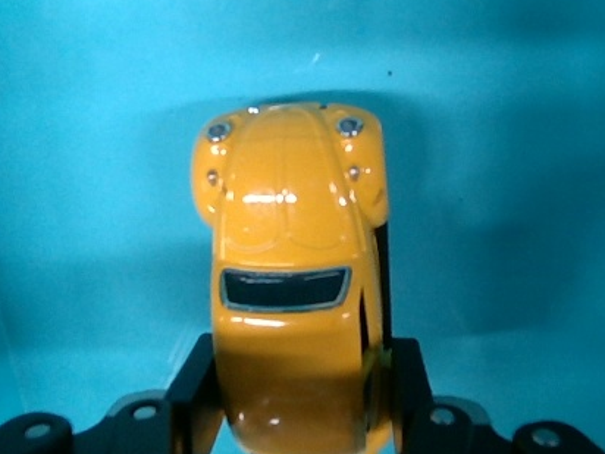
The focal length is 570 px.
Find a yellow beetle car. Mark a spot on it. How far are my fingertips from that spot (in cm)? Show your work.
Where the fingertips would meet: at (308, 387), depth: about 16.4 cm
Yellow beetle car: at (291, 284), depth: about 12.9 cm
Ahead = object depth - fingertip depth = 12.9 - 16.4 = -3.5 cm
Right of the fingertips: about -0.2 cm
Down from the fingertips: about -3.7 cm
Distance = sqrt(ahead^2 + right^2 + down^2) = sqrt((-3.5)^2 + (-0.2)^2 + (-3.7)^2) = 5.1 cm
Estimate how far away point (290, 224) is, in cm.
13.0
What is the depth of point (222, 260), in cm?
13.1
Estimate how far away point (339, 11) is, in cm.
15.7
